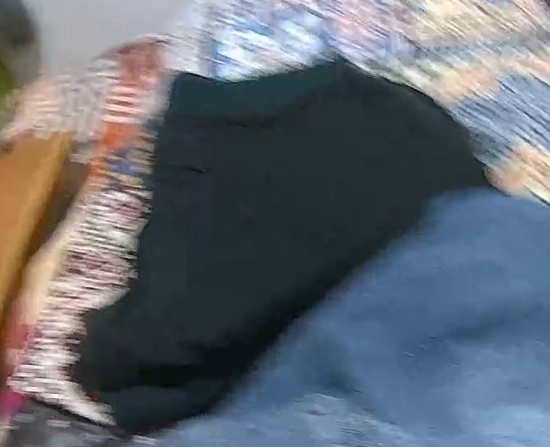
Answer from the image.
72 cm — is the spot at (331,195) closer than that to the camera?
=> Yep
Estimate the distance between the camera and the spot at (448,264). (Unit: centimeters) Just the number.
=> 18.2
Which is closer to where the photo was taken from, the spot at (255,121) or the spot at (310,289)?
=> spot at (310,289)
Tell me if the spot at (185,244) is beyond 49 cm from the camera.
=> Nope
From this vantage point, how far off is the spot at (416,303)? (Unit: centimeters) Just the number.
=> 17.8
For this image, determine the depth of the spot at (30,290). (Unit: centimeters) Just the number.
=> 38.5
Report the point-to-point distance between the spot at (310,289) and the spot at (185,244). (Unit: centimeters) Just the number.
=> 9.6
